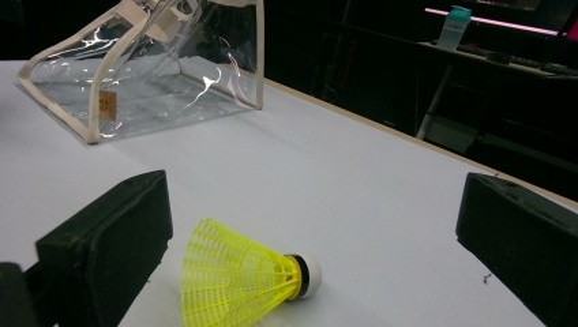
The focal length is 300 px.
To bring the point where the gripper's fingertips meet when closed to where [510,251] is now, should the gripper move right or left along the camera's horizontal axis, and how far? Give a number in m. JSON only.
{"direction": "right", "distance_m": 0.047}

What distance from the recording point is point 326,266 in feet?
0.717

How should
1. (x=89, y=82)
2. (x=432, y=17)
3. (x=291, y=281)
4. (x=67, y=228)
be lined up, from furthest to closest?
(x=432, y=17) > (x=89, y=82) > (x=291, y=281) > (x=67, y=228)

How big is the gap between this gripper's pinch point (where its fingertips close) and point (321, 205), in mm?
175

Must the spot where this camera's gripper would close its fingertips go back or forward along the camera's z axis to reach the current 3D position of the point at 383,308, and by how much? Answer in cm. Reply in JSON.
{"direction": "forward", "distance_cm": 8.3}

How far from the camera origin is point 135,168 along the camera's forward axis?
27.9 centimetres

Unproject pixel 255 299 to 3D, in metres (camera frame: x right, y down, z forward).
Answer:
(-0.017, 0.068, 0.148)

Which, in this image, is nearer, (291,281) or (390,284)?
(291,281)

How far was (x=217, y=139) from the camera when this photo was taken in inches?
14.16

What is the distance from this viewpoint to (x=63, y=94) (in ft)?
1.264

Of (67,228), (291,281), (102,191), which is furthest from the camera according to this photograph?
(102,191)

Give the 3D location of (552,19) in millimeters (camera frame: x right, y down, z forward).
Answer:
(1275, -691, 1424)

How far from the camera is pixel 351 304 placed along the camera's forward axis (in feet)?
0.635

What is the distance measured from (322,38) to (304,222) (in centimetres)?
159.4

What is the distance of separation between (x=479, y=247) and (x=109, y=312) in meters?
0.094

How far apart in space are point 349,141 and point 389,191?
12.2cm

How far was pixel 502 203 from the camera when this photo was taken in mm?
76

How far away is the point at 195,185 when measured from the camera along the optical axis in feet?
0.893

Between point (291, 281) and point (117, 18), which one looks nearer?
point (291, 281)

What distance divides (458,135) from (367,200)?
1475 mm

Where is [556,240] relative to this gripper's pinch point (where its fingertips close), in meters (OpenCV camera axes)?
(0.048, 0.010, -0.050)

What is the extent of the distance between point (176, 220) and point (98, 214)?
0.177 metres

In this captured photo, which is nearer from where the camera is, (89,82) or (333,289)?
(333,289)

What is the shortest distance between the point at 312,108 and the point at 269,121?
0.120 m

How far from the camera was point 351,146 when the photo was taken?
0.412 meters

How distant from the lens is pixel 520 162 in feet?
3.337

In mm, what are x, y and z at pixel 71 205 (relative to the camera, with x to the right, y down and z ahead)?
(-164, 32, 223)
